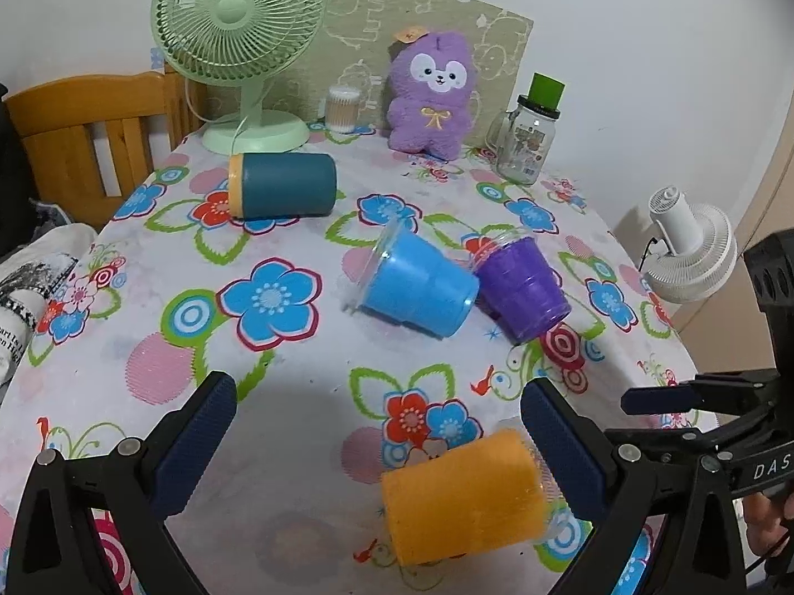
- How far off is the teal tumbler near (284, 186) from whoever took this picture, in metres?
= 0.32
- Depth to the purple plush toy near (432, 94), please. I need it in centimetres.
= 47
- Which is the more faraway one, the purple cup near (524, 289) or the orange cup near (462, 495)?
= purple cup
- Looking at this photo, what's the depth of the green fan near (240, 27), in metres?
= 0.29
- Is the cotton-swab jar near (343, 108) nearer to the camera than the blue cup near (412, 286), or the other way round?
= blue cup
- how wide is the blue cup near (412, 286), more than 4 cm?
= Yes
